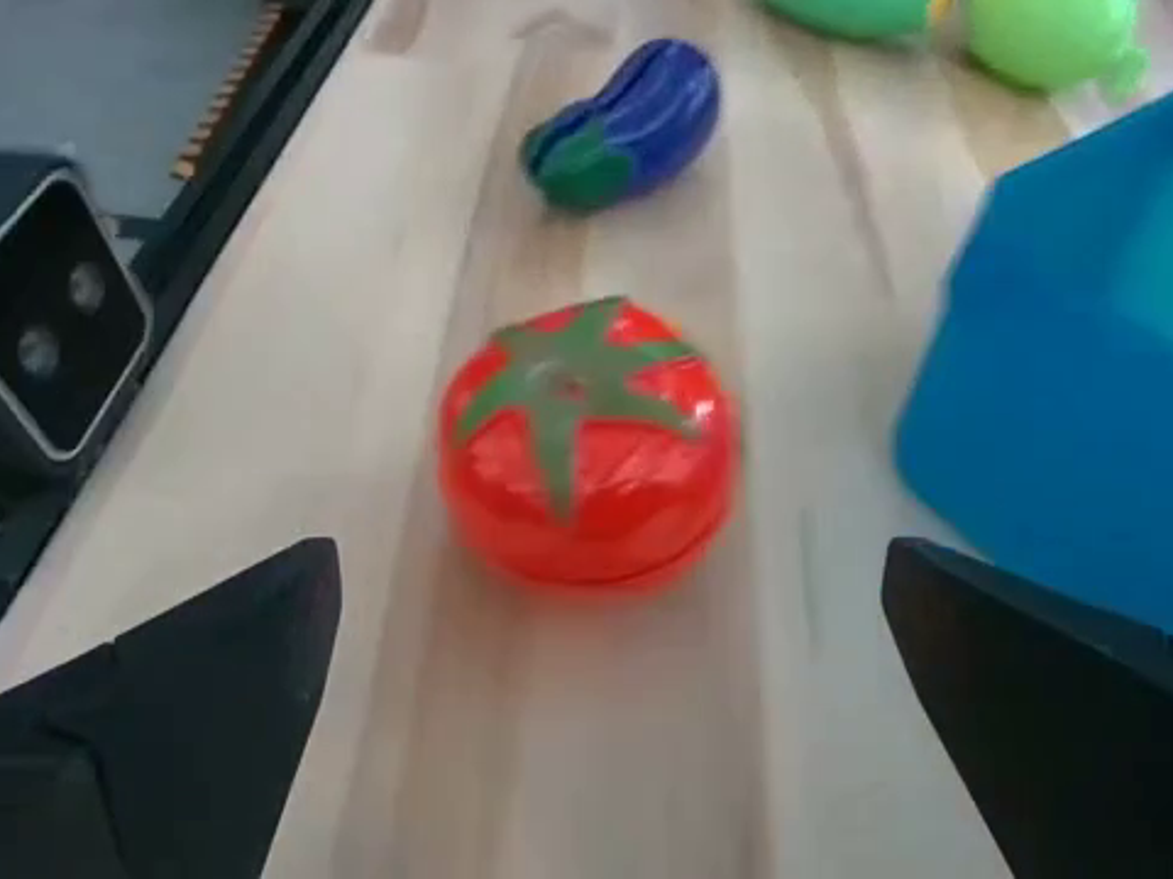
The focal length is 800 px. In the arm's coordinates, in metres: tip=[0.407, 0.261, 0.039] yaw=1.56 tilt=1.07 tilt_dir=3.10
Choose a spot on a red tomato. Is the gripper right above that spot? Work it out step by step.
Red tomato: pixel (585, 445)
Where the gripper would land: (604, 706)
Error right in the image ≈ -0.006 m
Error up in the image ≈ 0.024 m
Image right, in the arm's axes = (cos(yaw), sin(yaw)) = (cos(1.56), sin(1.56)) = (0.011, 1.000)
Image up, in the arm's axes = (-sin(yaw), cos(yaw)) = (-1.000, 0.011)
Move = error right × image right + error up × image up = -0.006 × (0.011, 1.000) + 0.024 × (-1.000, 0.011) = (-0.024, -0.006) m
Goal = tip + move = (0.407, 0.261) + (-0.024, -0.006) = (0.383, 0.255) m
Distance to move = √((-0.024)² + (-0.006)²) = 0.025 m
Lined up (within 0.02 m)? 0.025 ≥ 0.02, so no
